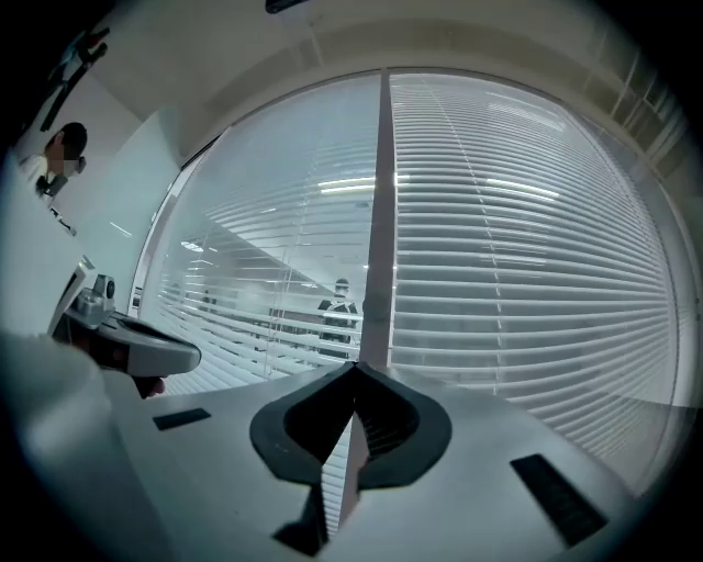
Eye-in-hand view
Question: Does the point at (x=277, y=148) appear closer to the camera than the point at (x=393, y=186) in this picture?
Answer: no

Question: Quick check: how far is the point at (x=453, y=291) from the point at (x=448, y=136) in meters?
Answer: approximately 0.342 metres

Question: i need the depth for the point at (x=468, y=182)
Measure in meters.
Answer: approximately 0.225 metres

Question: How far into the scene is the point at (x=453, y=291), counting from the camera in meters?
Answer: approximately 0.192 metres

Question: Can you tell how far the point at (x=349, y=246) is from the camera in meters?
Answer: approximately 0.248 metres

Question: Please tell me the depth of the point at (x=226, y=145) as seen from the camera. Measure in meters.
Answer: approximately 0.614 metres

